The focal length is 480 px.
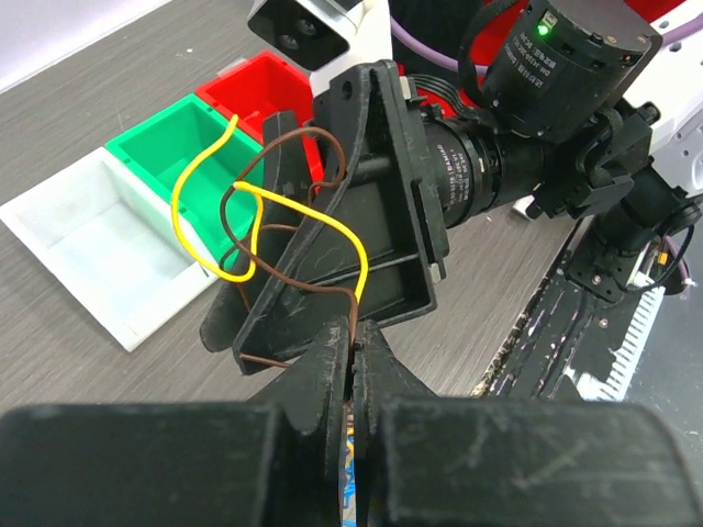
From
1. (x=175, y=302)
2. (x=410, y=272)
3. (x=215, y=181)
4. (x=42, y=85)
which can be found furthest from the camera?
(x=42, y=85)

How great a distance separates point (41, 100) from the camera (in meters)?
0.623

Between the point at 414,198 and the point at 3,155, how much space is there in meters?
0.599

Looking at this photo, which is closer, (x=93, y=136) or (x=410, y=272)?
(x=410, y=272)

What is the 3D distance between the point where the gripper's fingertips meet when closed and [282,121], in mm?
124

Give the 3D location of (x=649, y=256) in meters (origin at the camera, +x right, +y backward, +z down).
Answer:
(0.389, -0.611, -0.009)

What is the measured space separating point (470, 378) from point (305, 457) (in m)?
0.490

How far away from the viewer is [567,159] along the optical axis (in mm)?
268

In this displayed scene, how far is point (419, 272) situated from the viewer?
7.72 inches

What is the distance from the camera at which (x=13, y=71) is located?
2.084 feet

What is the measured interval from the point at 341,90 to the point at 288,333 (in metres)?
0.097

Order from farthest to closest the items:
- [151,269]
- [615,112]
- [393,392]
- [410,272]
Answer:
[151,269]
[615,112]
[410,272]
[393,392]

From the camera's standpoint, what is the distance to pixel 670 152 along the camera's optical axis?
1.533 feet

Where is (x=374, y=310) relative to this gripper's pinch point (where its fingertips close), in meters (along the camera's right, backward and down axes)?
(0.011, -0.052, 0.001)

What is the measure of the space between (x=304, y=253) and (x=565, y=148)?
17.3 centimetres

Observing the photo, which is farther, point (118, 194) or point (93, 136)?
point (93, 136)

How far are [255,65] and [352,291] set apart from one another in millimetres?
504

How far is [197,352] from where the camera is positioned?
1.600 feet

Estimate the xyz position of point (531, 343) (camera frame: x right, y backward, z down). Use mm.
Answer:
(205, -537, 91)

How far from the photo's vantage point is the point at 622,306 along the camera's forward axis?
570mm

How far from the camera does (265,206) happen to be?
0.738 ft

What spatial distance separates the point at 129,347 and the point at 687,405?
0.595 meters

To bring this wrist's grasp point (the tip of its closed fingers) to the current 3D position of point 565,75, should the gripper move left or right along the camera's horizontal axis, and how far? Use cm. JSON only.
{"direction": "right", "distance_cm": 9.3}

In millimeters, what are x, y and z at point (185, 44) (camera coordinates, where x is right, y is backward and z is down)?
(-248, -707, -326)

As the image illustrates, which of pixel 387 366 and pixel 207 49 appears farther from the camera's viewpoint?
pixel 207 49

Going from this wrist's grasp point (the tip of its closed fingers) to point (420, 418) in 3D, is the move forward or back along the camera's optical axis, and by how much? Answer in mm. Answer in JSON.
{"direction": "back", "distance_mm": 115}

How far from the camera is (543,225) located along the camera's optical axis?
621 mm
